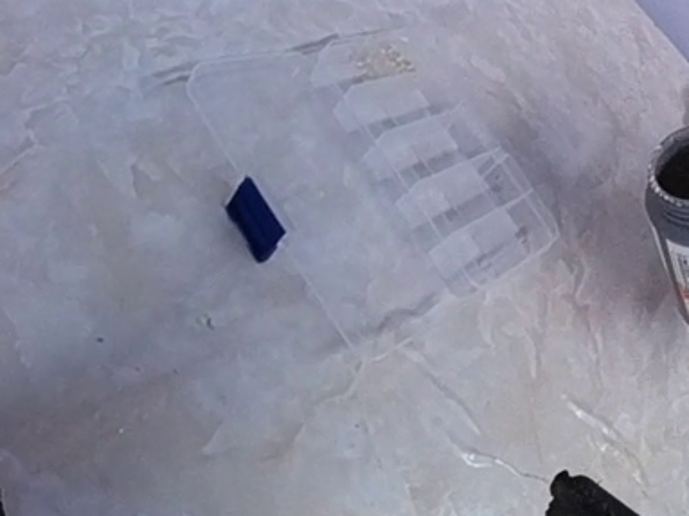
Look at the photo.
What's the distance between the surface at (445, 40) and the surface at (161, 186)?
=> 20.3 cm.
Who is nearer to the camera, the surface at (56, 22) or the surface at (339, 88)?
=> The surface at (56, 22).
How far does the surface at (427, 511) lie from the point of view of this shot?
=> 21.3 cm.
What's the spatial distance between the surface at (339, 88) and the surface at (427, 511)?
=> 18.6 cm.
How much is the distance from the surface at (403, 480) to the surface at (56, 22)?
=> 22.4 cm.
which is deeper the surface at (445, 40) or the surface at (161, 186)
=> The surface at (445, 40).
